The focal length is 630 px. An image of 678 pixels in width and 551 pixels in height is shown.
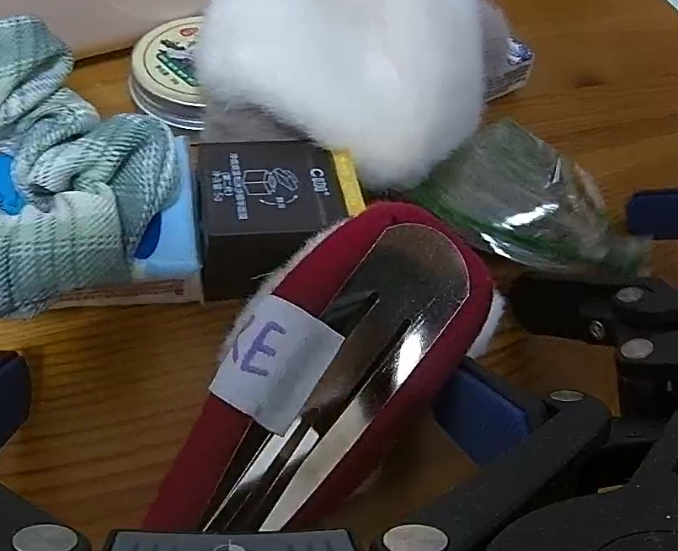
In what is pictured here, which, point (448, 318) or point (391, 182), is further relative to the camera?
point (391, 182)

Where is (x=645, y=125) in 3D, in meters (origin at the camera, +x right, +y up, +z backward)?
(0.148, 0.066, -0.267)

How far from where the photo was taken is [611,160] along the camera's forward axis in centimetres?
24.6

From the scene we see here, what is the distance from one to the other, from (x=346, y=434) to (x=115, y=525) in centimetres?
6.3

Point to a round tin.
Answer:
(169,64)

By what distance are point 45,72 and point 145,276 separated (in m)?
0.058

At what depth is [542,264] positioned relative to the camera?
17.8 cm

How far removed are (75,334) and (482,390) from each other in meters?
0.106

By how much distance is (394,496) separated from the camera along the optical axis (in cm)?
15.5

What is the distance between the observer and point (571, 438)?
0.089 metres

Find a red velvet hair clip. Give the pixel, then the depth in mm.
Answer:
(360, 346), 123 mm

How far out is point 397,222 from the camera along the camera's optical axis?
13.1 cm

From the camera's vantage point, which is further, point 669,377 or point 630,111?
point 630,111

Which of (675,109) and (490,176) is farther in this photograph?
(675,109)

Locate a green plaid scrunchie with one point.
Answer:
(14, 169)

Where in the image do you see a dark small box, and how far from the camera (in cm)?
(274, 211), 15.3 cm

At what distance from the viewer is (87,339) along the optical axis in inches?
6.26

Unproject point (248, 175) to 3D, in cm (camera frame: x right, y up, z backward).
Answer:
(-2.3, 2.5, -15.7)

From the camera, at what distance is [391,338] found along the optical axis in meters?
0.123

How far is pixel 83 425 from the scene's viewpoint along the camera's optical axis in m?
0.146

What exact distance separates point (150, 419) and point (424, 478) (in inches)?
2.85
